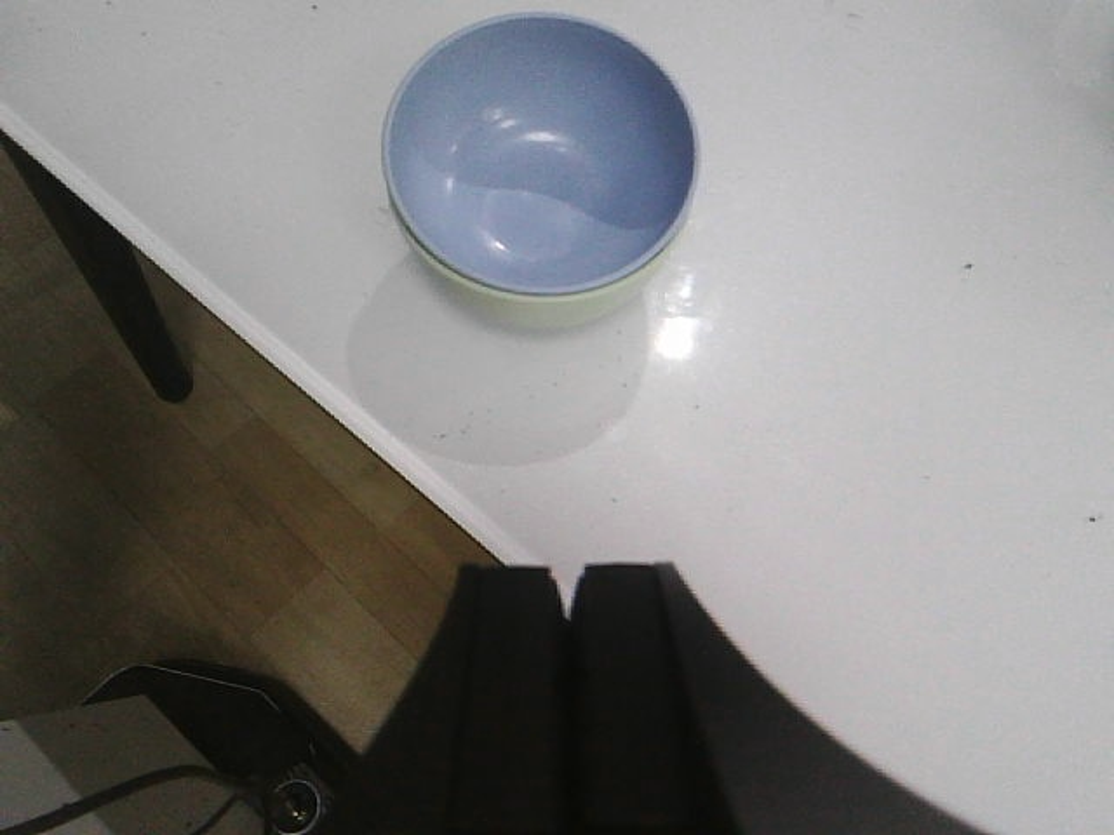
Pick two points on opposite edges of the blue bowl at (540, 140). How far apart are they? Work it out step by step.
Real span ≈ 13.4 cm
Edges: (383, 154), (695, 154)
Span in the image = 695 - 383 = 312 px
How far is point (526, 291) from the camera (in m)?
0.347
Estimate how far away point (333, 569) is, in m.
1.108
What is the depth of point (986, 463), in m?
0.386
